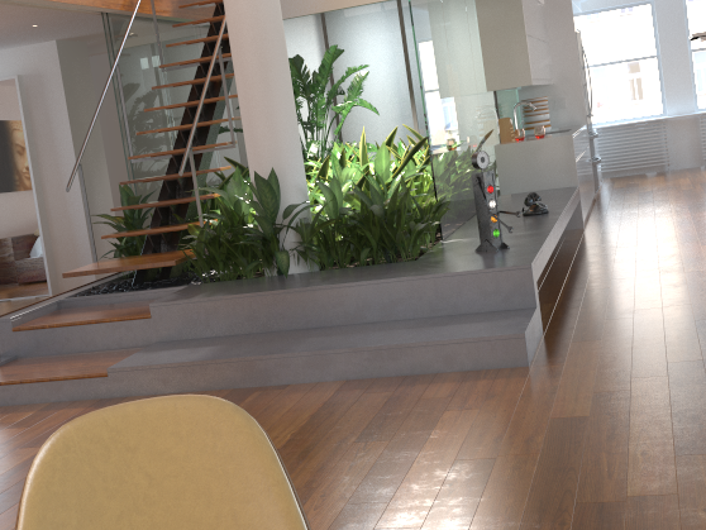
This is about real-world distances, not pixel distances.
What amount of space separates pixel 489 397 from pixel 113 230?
701cm

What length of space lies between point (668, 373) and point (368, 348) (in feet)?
4.46

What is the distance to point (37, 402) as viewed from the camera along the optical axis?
574cm

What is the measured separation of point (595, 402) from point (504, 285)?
4.53 feet

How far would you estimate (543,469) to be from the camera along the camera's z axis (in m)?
3.66

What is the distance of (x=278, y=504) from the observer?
1.97m

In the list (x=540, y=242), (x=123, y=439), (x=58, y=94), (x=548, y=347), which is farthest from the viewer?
(x=58, y=94)

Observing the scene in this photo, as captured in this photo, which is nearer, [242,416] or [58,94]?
[242,416]

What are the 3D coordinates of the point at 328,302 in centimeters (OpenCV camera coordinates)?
(-13, 20, 589)

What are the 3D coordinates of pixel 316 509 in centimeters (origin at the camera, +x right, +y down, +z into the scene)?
(-12, 77, 358)

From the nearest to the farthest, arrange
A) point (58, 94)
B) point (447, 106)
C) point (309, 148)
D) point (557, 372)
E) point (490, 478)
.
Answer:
point (490, 478)
point (557, 372)
point (447, 106)
point (309, 148)
point (58, 94)

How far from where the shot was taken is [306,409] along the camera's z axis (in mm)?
4858

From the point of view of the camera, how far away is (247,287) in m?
6.23

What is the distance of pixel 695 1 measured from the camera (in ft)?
46.6

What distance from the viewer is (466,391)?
4.79 m

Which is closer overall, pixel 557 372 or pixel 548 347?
pixel 557 372

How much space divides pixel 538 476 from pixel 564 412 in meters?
0.70

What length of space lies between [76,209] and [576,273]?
5082 millimetres

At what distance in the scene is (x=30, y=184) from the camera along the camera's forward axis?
34.1ft

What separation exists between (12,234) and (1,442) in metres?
5.82

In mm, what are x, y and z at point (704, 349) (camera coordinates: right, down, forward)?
(1515, 365, 4940)

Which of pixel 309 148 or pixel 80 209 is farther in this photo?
pixel 80 209

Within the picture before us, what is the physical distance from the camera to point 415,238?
6390mm
